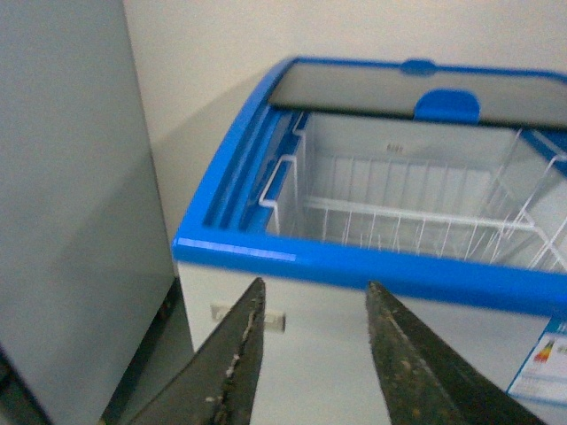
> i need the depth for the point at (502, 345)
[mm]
288 mm
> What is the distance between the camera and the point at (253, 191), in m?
0.399 m
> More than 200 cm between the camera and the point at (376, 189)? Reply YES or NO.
NO
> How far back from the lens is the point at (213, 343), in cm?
7.2 cm
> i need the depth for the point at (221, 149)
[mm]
386 mm
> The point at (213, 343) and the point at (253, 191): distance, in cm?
33.2 cm
